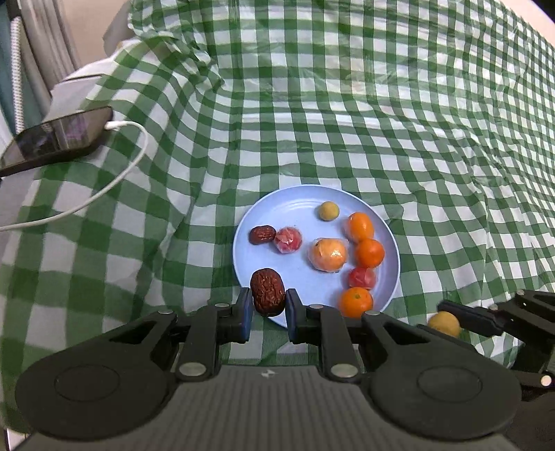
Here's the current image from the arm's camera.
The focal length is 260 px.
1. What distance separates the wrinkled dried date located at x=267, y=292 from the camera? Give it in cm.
Its depth is about 13.9 centimetres.
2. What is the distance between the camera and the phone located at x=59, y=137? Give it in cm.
That's 19.0 centimetres.
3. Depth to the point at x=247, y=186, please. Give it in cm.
It's roughly 37.2 centimetres from the lens.
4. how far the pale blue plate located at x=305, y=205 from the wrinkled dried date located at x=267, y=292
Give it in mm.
Somewhere around 227 millimetres.
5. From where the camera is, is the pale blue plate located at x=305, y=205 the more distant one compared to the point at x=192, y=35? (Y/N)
N
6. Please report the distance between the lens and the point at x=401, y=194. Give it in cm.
Maybe 37.5 centimetres.
